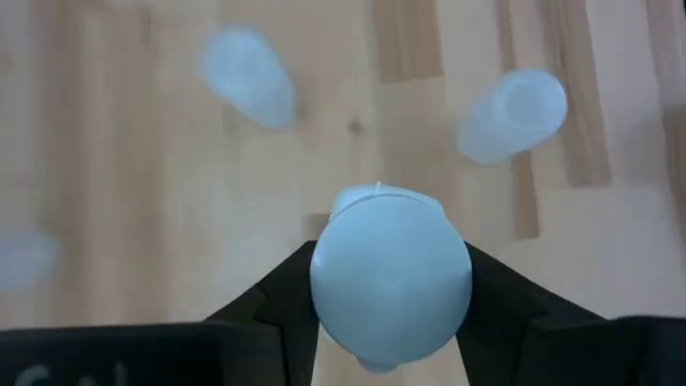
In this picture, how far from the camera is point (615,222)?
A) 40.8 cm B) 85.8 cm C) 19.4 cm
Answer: C
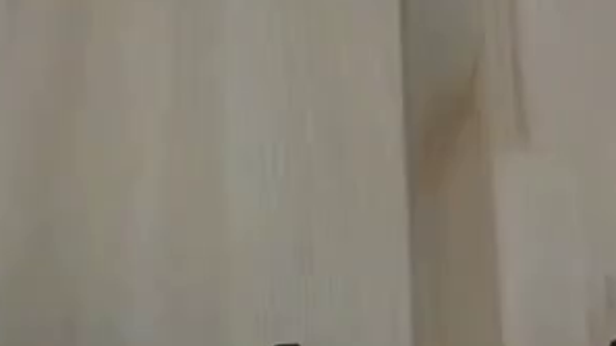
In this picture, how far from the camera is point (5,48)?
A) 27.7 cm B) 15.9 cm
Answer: A
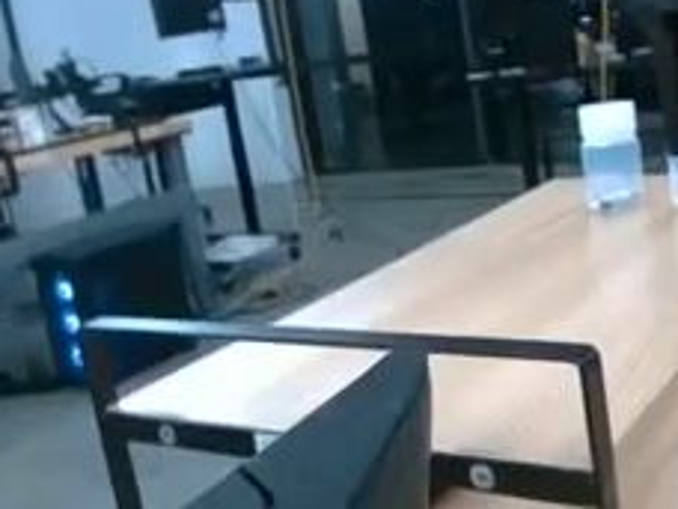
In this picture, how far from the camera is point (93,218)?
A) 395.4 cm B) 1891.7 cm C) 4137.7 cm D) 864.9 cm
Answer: A
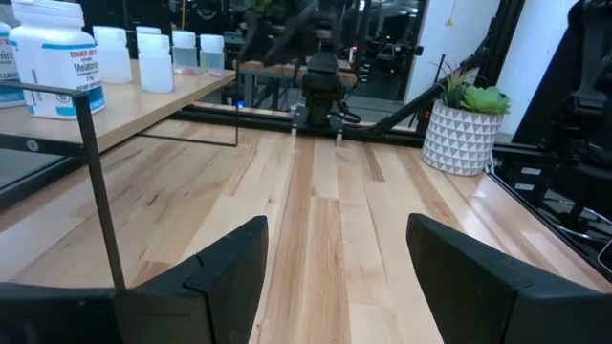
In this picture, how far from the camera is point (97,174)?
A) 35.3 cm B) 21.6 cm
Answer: B
